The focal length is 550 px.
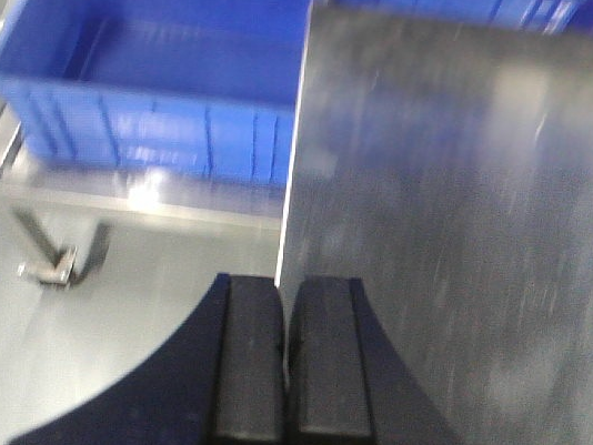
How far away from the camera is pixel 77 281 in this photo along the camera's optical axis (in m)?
1.207

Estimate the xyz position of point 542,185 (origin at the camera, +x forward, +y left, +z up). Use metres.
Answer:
(0.376, -0.163, 0.025)

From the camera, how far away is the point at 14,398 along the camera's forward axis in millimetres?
1074

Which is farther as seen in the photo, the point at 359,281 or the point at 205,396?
the point at 359,281

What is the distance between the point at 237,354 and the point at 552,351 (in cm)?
27.1

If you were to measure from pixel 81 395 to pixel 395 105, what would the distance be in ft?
3.039

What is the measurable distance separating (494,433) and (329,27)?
0.312 meters

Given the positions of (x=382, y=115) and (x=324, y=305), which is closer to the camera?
(x=324, y=305)

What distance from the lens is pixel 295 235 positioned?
1.108ft

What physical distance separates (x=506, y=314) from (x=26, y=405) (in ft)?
3.374

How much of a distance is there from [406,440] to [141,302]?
3.895 feet

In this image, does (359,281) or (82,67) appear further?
(82,67)

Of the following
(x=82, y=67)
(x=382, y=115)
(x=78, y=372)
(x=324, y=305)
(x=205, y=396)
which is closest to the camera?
(x=205, y=396)

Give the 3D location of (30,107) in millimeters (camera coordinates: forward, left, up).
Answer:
(723, 357, 155)

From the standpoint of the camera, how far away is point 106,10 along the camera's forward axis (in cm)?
98.6

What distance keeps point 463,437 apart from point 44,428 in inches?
10.25

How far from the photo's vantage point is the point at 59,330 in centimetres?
115.3

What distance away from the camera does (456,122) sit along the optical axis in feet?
1.306

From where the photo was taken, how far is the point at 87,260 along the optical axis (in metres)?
1.237

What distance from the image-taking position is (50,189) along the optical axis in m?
0.805

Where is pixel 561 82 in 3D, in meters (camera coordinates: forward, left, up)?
(0.429, -0.202, 0.108)

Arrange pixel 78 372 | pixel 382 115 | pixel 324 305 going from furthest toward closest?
pixel 78 372 → pixel 382 115 → pixel 324 305

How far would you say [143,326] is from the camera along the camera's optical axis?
1.174m
